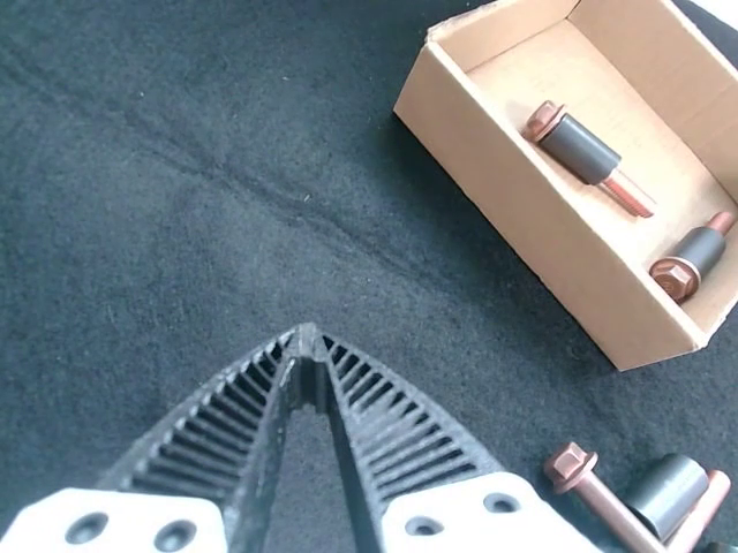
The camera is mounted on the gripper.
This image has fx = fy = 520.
I'd like to know which is nearer the camera: point (698,166) or point (503,340).
a: point (698,166) b: point (503,340)
b
Work out whether point (190,226) or point (499,32) is the more distant one.
a: point (190,226) b: point (499,32)
b
What's the distance from my viewpoint to the bare dark sleeve seen at (668,490)?
a: 39 centimeters b: 178 centimeters c: 19 centimeters d: 84 centimeters
c
Is point (397,320) out past 8.3 centimeters from the camera?
a: Yes b: No
a
How far does the camera sit from point (705,479)?
a: 10 centimeters b: 5 centimeters c: 37 centimeters d: 19 centimeters
d
Give me the depth of point (232,472).
a: 8 centimeters b: 17 centimeters
a
Distance from the bare dark sleeve seen at (668,490) to point (499,32)?
a: 19 centimeters b: 9 centimeters
a
